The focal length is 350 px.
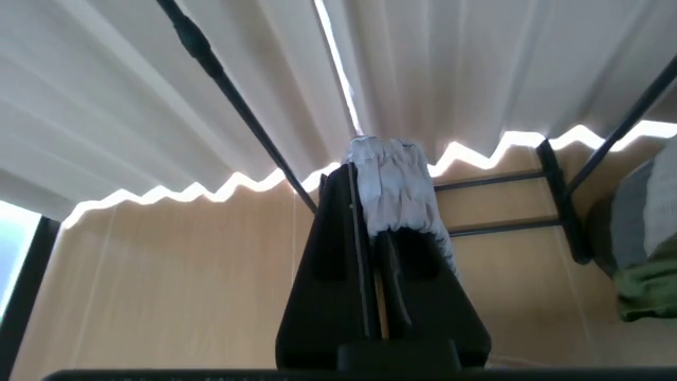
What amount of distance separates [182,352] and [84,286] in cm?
57.0

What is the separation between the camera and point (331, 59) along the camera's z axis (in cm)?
76.4

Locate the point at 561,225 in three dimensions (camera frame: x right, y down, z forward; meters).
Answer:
(0.674, 0.117, 1.017)

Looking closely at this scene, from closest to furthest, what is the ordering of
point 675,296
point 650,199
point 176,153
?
1. point 675,296
2. point 650,199
3. point 176,153

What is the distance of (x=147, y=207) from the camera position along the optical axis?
147.5cm

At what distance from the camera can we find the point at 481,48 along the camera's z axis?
751 millimetres

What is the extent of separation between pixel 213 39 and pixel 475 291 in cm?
94.7

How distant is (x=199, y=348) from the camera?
3.824ft

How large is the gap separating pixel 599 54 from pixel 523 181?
429mm

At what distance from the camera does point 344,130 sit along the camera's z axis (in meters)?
1.014

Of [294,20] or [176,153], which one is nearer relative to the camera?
[294,20]

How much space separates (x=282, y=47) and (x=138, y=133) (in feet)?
1.807

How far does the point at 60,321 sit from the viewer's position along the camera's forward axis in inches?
53.28

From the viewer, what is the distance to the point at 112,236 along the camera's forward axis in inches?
57.61

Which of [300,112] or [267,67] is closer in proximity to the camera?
[267,67]

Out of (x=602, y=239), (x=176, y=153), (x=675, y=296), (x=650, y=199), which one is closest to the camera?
(x=675, y=296)

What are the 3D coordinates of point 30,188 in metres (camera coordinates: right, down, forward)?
(-1.113, 0.010, 1.264)

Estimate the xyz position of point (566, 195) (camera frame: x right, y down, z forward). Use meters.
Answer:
(0.688, 0.026, 1.016)

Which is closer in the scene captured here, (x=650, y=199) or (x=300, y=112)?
(x=650, y=199)

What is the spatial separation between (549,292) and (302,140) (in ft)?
2.766

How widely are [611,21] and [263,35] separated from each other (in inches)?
28.38

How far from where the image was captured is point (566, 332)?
909mm

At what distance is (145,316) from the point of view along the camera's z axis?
1270 millimetres
